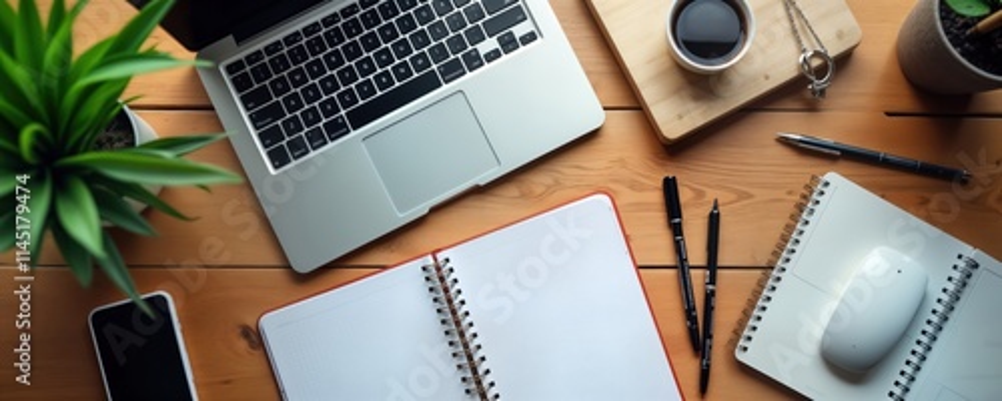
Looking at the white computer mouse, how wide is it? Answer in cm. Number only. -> 6.1
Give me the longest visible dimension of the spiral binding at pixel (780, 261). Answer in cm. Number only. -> 17.0
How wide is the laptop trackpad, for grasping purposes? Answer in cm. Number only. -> 9.8
